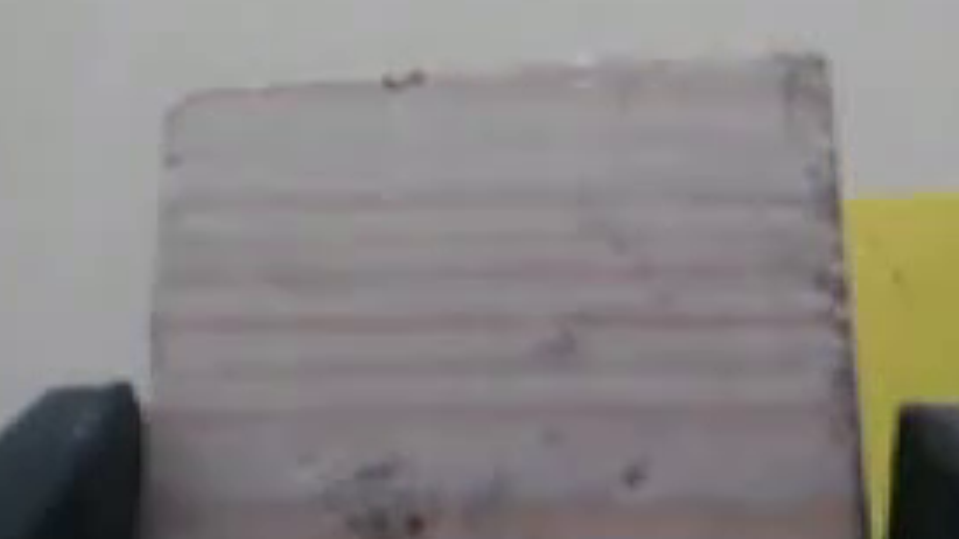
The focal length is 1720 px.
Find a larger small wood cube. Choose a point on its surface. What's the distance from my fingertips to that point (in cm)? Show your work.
Where the fingertips would meet: at (539, 524), depth: about 12.0 cm
Larger small wood cube: at (509, 491), depth: about 11.2 cm
Ahead = object depth - fingertip depth = 11.2 - 12.0 = -0.8 cm
Right of the fingertips: about -0.2 cm
Down from the fingertips: about -0.4 cm
Total distance = sqrt(ahead^2 + right^2 + down^2) = sqrt((-0.8)^2 + (-0.2)^2 + (-0.4)^2) = 0.9 cm
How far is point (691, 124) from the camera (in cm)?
11.9
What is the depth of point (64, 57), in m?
0.510
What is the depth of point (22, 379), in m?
0.461
